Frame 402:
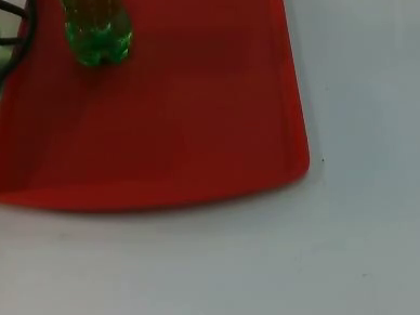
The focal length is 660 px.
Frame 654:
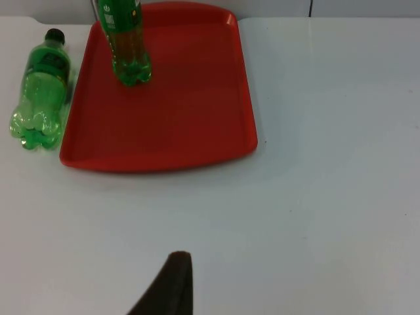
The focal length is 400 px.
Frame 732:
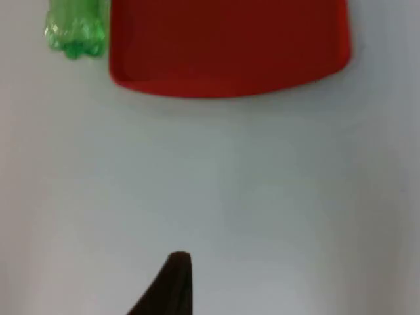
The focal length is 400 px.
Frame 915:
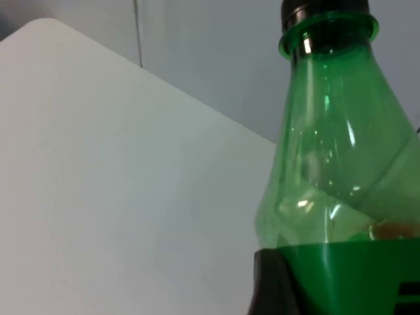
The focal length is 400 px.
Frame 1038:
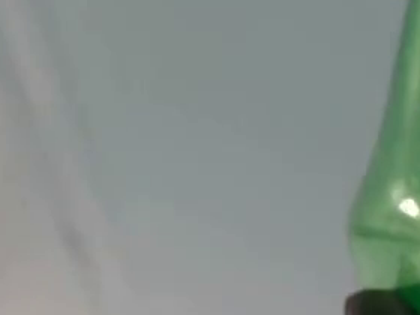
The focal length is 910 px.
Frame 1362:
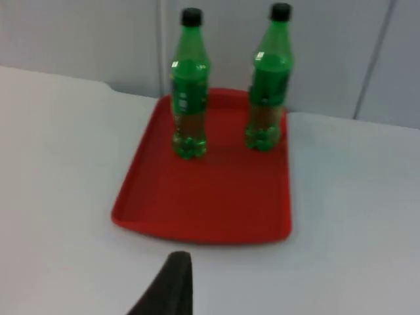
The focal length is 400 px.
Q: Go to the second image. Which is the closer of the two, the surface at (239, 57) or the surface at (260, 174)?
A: The surface at (260, 174)
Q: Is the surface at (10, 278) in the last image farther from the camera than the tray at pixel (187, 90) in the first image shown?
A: No
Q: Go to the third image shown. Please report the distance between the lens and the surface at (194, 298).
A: 382 mm
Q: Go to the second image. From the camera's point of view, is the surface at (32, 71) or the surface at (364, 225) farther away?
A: The surface at (32, 71)
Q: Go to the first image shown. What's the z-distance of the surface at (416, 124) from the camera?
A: 547 mm
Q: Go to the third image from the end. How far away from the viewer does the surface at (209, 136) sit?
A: 590 mm
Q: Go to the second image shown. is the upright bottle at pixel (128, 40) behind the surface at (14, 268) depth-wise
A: Yes
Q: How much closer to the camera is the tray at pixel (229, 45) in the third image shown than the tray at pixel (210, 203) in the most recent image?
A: 173 mm
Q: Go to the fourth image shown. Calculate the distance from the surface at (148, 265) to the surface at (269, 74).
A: 280 mm
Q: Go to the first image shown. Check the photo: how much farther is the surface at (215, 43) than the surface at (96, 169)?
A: 105 mm
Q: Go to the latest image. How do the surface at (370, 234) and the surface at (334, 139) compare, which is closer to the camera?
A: The surface at (370, 234)
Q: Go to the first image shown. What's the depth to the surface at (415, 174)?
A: 507 mm
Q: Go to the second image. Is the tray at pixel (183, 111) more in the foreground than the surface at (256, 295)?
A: No
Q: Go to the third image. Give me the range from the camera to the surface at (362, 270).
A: 357 mm
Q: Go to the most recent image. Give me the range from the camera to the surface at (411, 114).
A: 748 mm
